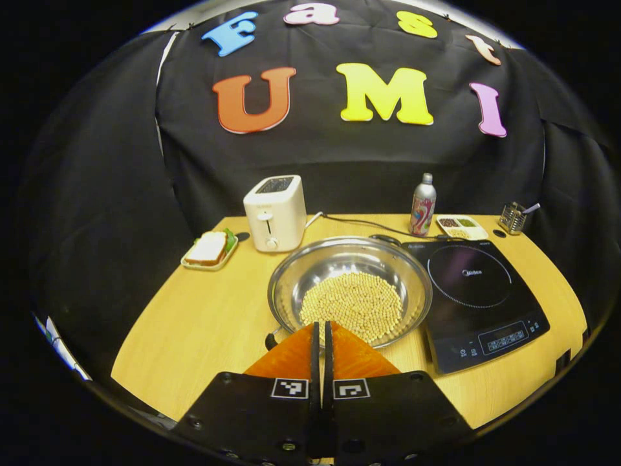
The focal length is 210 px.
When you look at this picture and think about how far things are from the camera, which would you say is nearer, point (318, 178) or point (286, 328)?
Point (286, 328)
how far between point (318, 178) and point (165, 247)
68.4 centimeters
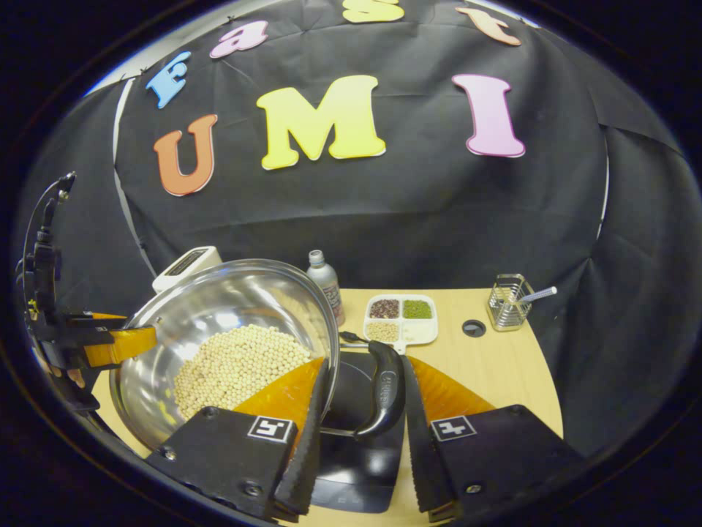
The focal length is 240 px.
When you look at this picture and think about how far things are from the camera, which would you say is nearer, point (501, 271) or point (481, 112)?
Point (481, 112)
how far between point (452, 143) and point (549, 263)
53.0 centimeters
